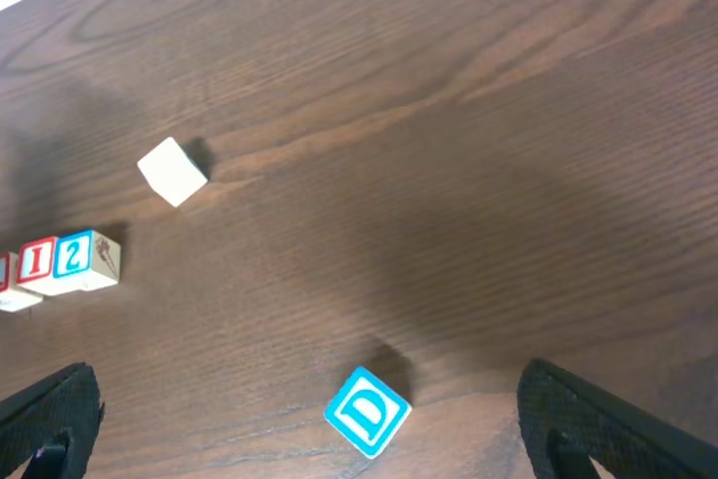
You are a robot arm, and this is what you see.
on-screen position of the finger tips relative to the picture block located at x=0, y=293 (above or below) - below
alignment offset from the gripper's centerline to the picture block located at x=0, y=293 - left: 204 millimeters and down: 83 millimeters
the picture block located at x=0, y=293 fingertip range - 280 millimeters
